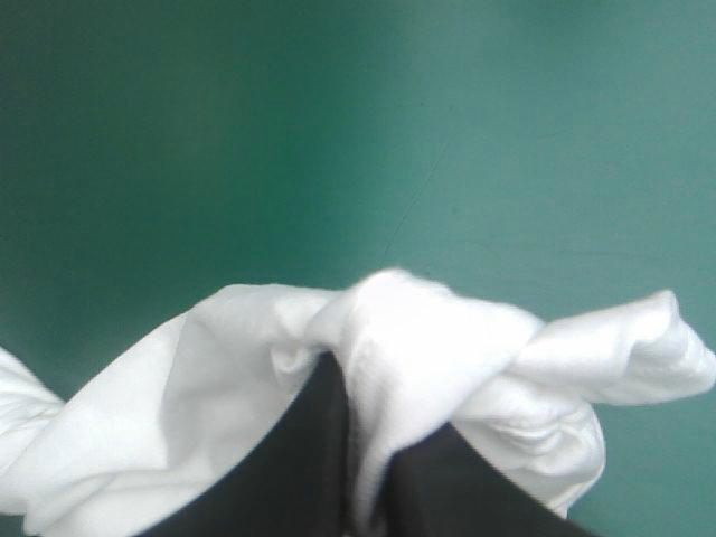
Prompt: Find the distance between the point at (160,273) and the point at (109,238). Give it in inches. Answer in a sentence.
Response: The Euclidean distance from the point at (160,273) to the point at (109,238) measures 1.5 inches.

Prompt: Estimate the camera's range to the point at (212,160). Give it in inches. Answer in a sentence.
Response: The point at (212,160) sits 12.1 inches from the camera.

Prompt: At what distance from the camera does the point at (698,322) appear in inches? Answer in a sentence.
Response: The point at (698,322) sits 9.3 inches from the camera.

